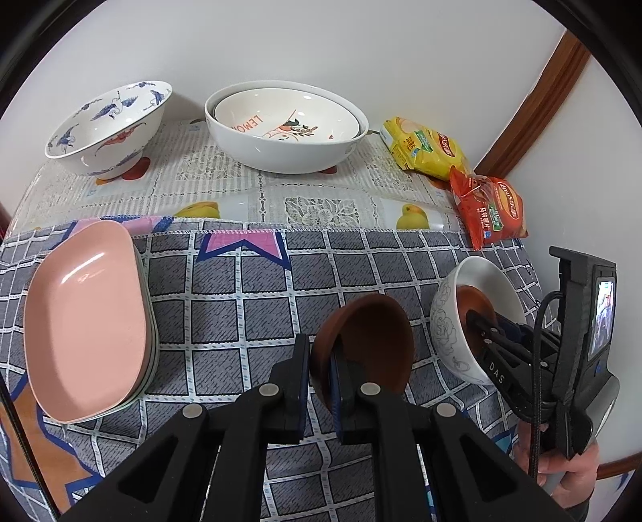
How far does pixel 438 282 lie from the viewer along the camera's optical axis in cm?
25.1

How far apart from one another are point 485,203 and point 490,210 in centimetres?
1.5

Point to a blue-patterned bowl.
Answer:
(108, 125)

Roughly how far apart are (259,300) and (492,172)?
2.136 ft

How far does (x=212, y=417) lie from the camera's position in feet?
0.209

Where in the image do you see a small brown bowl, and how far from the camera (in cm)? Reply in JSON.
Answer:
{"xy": [369, 341], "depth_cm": 14.1}

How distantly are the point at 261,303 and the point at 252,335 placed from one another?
27mm

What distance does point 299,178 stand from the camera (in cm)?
26.8

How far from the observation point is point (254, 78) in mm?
266

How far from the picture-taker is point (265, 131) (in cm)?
28.5

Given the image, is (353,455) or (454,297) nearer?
(353,455)

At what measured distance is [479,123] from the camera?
0.383 meters

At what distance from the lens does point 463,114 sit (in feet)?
1.201

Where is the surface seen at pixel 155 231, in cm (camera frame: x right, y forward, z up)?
(-14.6, 18.5, 4.3)

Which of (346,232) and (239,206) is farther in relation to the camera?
(346,232)

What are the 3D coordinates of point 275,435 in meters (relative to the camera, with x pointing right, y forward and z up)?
(-0.012, 0.063, -0.047)

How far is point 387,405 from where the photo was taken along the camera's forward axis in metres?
0.067

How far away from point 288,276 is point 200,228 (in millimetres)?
91

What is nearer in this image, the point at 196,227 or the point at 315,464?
the point at 315,464
